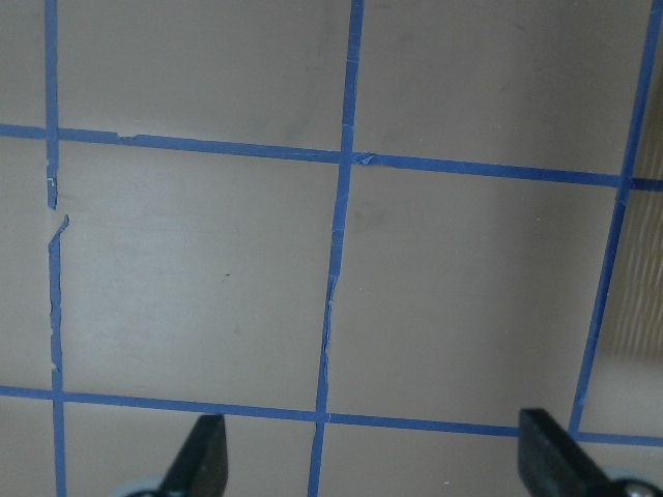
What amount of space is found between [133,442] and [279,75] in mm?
365

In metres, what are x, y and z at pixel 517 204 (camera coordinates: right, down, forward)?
(0.158, -0.038, 0.415)

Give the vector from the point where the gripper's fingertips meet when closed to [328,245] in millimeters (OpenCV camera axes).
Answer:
(-16, -60, 262)

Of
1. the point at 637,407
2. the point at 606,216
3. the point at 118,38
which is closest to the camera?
the point at 118,38

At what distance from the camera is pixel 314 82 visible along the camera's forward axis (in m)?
0.395

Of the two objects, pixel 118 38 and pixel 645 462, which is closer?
pixel 118 38

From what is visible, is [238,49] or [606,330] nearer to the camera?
[238,49]

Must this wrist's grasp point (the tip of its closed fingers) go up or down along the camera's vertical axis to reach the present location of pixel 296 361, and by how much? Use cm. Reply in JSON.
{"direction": "down", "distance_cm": 4.7}

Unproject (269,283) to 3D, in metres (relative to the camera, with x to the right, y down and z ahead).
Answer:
(-0.057, 0.031, 0.429)

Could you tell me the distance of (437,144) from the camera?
1.327ft

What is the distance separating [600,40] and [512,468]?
392 millimetres

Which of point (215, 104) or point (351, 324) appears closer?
point (215, 104)

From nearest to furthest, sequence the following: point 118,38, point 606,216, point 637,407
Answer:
point 118,38
point 606,216
point 637,407

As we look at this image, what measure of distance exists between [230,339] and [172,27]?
0.879 feet

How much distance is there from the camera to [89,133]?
40.2cm

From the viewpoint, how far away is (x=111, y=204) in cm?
41.4

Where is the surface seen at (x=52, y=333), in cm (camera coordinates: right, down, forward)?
(-25.6, 7.8, 43.7)

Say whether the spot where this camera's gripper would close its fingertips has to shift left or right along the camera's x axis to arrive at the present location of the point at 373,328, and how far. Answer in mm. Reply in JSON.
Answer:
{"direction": "right", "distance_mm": 24}

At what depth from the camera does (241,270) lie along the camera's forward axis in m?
0.426

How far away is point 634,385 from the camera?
0.449 meters

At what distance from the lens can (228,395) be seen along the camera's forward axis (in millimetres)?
450

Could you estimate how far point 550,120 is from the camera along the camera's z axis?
40.1 cm

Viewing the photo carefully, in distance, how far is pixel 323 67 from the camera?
0.392 metres

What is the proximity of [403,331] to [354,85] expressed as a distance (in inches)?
8.61

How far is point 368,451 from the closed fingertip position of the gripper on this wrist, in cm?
33.3

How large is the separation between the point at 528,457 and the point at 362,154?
30.4cm

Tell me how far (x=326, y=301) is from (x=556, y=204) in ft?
0.711
